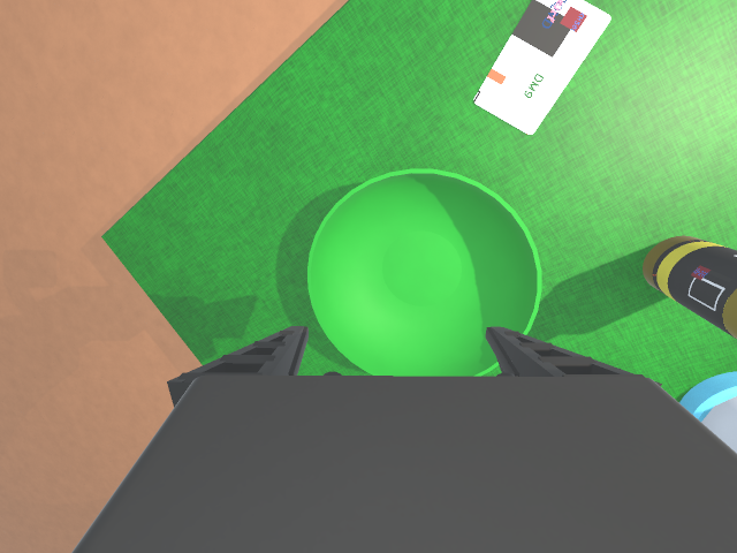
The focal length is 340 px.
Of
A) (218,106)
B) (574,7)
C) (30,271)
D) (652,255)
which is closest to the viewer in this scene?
(574,7)

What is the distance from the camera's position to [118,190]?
1225 millimetres

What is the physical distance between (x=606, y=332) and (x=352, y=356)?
226 millimetres

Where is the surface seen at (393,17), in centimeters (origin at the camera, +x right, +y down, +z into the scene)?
(1.9, -19.9, 26.3)

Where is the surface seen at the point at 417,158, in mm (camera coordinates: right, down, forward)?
(42, -101, 291)

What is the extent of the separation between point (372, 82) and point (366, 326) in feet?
0.699

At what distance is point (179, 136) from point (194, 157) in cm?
95.1

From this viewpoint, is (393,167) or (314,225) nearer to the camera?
(393,167)

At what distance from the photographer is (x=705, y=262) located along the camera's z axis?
22.2cm

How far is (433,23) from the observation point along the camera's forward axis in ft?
0.848

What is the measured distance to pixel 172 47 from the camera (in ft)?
3.355

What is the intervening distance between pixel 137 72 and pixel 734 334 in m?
1.446

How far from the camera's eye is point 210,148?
0.330 m

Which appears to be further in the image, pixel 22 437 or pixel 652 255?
pixel 22 437

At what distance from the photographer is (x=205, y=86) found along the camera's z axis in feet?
3.404

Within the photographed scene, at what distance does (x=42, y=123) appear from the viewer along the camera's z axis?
1.207 m

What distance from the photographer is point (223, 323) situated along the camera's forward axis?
394 millimetres

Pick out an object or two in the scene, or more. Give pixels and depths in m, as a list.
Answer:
- bowl (423, 274): 0.319 m
- card (540, 60): 0.251 m
